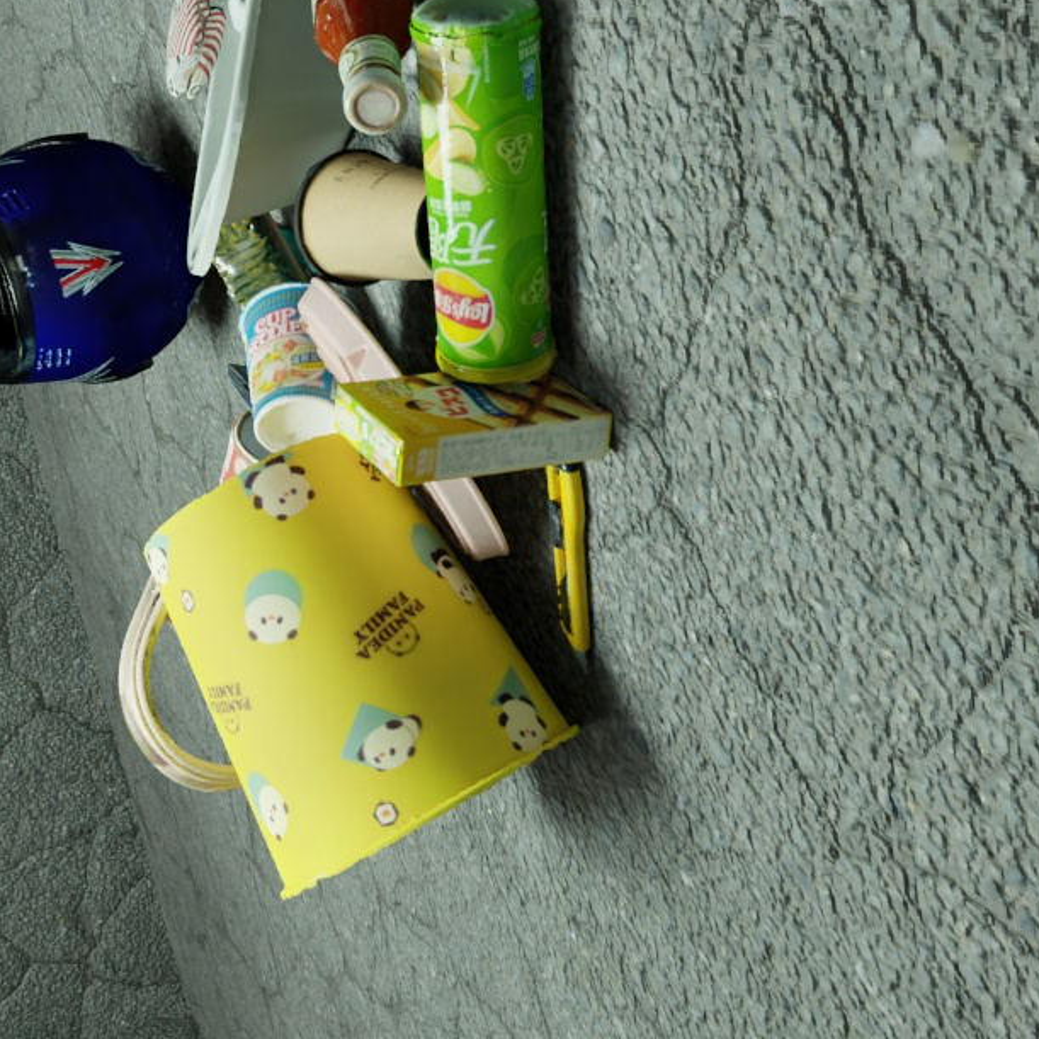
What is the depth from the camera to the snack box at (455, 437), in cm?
90.8
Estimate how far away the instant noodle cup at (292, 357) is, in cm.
119.2
